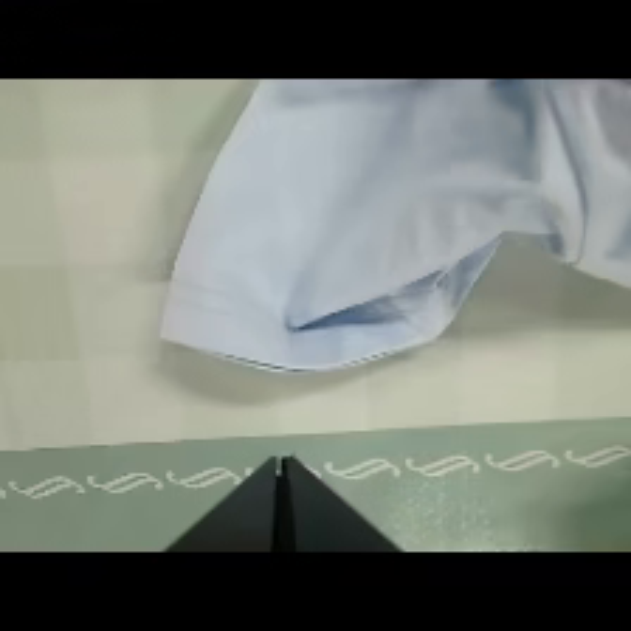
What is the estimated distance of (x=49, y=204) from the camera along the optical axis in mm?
270

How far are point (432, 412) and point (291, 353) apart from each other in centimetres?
7.5

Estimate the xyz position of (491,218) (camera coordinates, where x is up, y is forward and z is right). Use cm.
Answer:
(5.7, 27.6, 9.3)

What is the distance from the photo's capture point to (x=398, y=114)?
0.866ft

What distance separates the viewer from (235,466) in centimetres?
31.1

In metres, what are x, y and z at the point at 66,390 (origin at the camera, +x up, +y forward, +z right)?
(-0.018, 0.298, -0.096)

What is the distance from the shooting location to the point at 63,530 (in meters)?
0.32

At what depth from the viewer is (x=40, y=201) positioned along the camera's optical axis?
27.0 centimetres

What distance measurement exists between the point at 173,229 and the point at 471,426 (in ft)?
0.55

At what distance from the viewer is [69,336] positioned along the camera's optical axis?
0.29 m

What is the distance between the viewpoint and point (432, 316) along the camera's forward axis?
0.29 m

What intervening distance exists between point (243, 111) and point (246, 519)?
17.7cm

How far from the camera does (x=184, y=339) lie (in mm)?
286

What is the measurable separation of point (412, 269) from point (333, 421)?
0.265 ft

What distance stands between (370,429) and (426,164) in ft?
0.41

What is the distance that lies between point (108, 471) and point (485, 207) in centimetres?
21.0

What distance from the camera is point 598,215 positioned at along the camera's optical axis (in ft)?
0.90

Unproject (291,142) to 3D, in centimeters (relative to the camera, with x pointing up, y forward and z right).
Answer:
(8.6, 26.6, 0.7)
